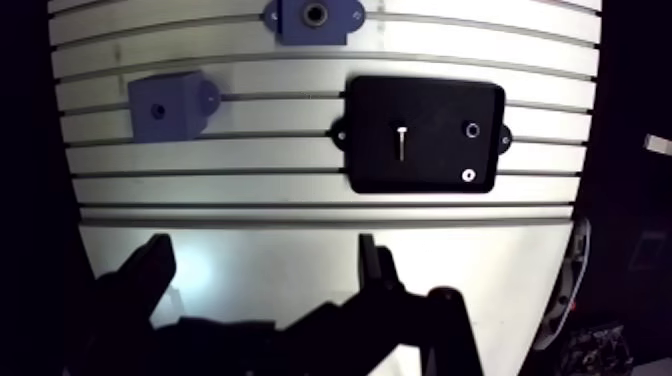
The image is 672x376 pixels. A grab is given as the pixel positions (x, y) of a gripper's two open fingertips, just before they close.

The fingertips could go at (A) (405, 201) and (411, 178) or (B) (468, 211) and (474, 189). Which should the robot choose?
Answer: A

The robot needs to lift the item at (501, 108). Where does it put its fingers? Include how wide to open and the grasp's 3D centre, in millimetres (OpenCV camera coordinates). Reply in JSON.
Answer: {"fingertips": [[431, 70], [431, 92]], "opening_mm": 28, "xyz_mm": [124, -145, 451]}

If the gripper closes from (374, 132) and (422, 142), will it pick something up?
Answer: Yes

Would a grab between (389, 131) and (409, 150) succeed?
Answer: No

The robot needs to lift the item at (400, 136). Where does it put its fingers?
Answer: [[385, 141], [413, 141]]

